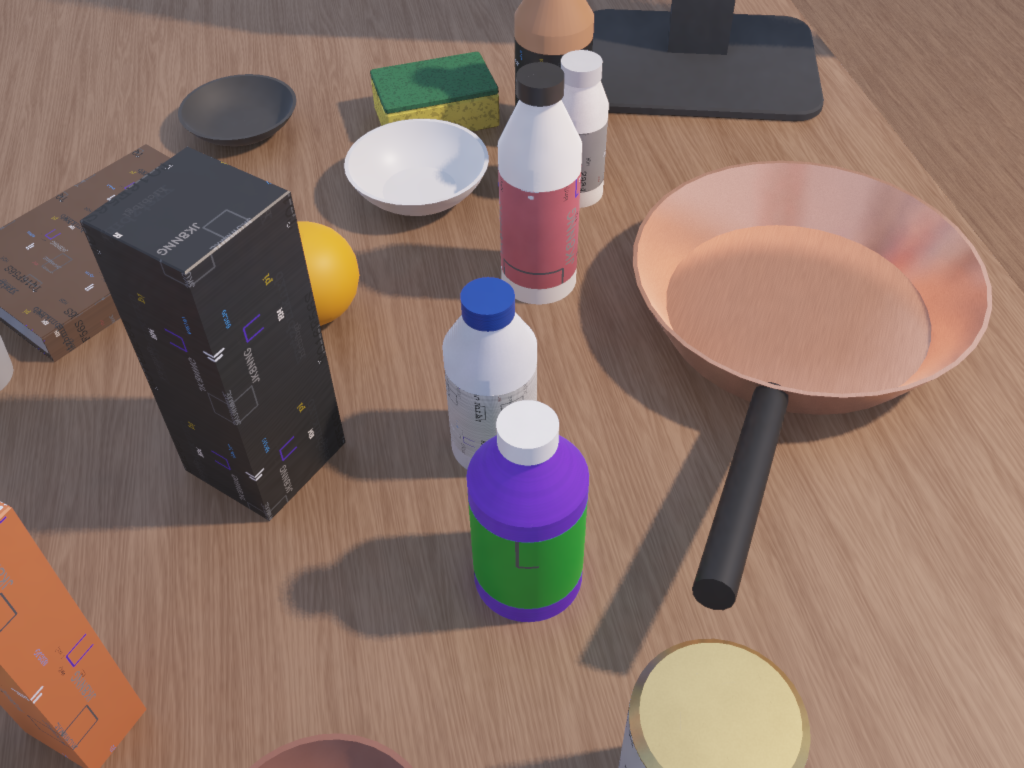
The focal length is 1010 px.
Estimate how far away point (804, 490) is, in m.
0.622
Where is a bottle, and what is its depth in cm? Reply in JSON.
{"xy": [539, 189], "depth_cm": 65.8}
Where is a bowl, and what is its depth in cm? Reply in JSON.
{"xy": [416, 166], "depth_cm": 84.1}
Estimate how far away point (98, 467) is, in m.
0.641
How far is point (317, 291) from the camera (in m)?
0.676
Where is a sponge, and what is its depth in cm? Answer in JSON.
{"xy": [438, 91], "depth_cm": 85.3}
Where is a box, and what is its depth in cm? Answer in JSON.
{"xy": [223, 324], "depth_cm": 49.9}
